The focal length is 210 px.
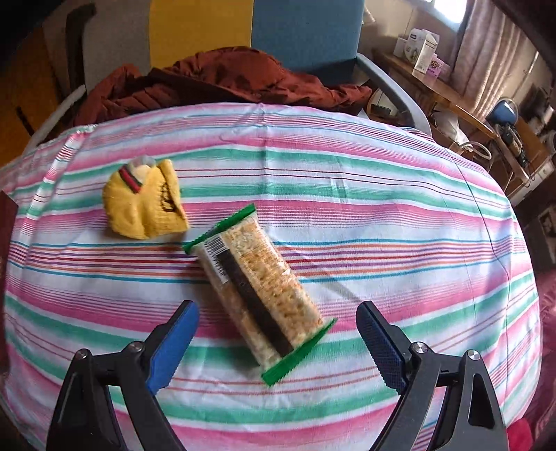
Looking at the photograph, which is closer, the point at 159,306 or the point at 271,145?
the point at 159,306

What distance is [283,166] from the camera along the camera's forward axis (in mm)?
206

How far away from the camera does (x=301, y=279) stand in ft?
0.50

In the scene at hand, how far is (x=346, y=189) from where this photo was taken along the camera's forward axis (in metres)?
0.20

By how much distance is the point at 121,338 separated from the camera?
111 millimetres

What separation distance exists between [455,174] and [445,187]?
0.07 meters

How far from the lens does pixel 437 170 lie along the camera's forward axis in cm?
24.4

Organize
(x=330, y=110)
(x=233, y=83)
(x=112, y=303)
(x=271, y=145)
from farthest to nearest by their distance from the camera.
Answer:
(x=330, y=110), (x=233, y=83), (x=271, y=145), (x=112, y=303)

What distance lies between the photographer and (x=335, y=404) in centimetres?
10.5

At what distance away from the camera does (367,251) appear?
0.17 metres

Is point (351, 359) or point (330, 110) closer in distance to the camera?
point (351, 359)

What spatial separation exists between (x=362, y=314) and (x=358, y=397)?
77 millimetres

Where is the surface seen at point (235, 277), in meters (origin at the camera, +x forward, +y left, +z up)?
(0.129, 0.027, -0.033)

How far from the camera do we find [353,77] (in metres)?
0.64

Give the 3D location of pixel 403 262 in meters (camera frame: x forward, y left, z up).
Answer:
(0.167, -0.112, -0.031)

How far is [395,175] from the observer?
0.726 ft

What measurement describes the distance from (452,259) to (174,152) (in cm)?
32.4

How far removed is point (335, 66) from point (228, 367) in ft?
2.83

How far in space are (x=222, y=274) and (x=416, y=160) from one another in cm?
28.3

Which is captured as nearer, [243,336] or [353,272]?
[243,336]

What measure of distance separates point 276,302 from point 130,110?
1.431 ft

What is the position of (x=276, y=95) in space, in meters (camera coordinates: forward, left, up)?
(0.288, 0.001, 0.202)

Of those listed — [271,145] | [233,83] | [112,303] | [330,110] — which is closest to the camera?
[112,303]
